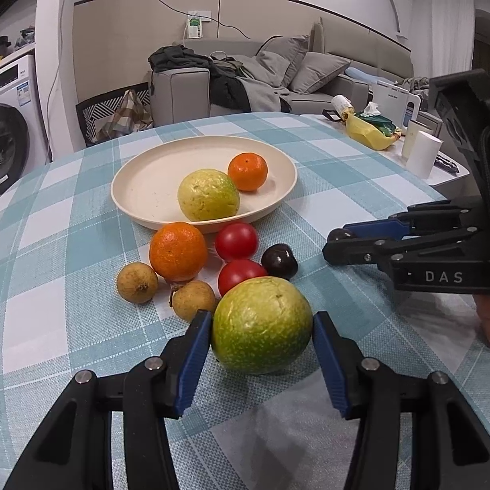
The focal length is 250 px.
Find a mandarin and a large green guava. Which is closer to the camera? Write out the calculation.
Mandarin: pixel (247, 171), depth: about 23.0 cm
Large green guava: pixel (261, 325), depth: about 10.1 cm
Comparison: 10.1 < 23.0
Answer: large green guava
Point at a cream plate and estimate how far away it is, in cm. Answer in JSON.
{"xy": [140, 189], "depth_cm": 24.5}
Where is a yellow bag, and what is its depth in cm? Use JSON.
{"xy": [365, 131], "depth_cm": 62.9}
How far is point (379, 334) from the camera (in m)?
0.150
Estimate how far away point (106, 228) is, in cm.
20.8
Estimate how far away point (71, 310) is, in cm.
14.1
